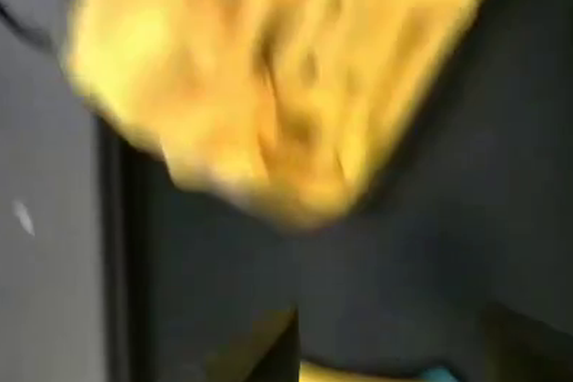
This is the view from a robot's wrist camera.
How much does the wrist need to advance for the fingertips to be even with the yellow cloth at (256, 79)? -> About 13.9 cm.
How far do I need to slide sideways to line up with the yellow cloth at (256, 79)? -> Left by 5.5 cm.
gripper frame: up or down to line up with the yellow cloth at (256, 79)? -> Up.
